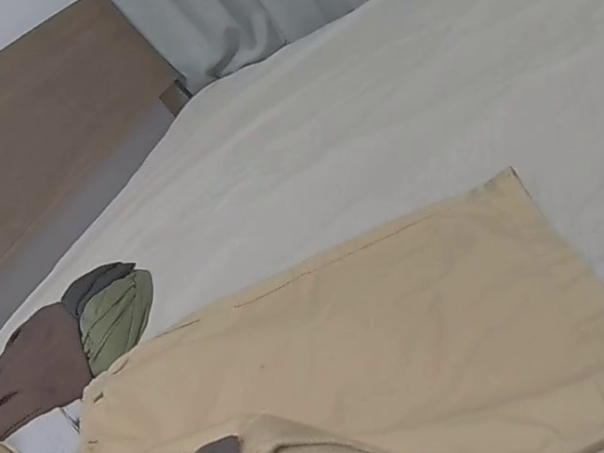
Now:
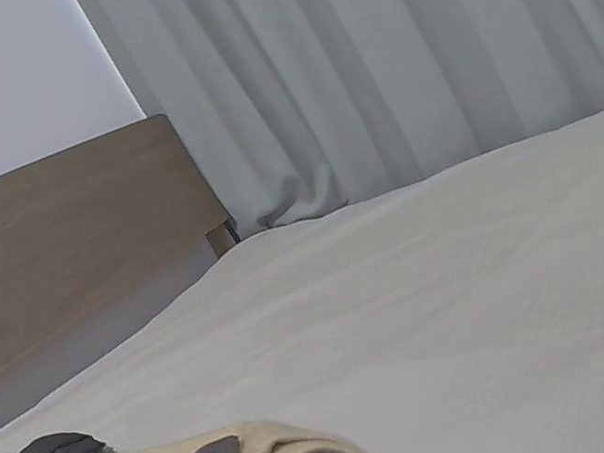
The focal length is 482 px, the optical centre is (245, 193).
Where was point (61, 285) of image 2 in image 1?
[44, 164]
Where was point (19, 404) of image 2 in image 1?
[37, 272]
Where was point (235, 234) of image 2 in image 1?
[187, 90]
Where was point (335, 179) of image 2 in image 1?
[272, 22]
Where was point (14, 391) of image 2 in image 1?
[26, 266]
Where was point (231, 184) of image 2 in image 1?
[177, 43]
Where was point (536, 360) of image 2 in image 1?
[456, 113]
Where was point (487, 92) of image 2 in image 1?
out of view
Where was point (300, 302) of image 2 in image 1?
[265, 123]
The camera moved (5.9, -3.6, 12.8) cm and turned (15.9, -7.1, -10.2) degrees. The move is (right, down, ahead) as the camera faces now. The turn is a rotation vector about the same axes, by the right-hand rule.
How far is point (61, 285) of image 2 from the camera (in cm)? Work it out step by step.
Match in image 1: (44, 164)
Lens distortion: too large to triangulate
Depth by eye ~ 108.6 cm
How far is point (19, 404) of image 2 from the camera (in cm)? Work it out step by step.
Match in image 1: (37, 272)
Lens distortion: too large to triangulate
Depth by eye ~ 93.0 cm
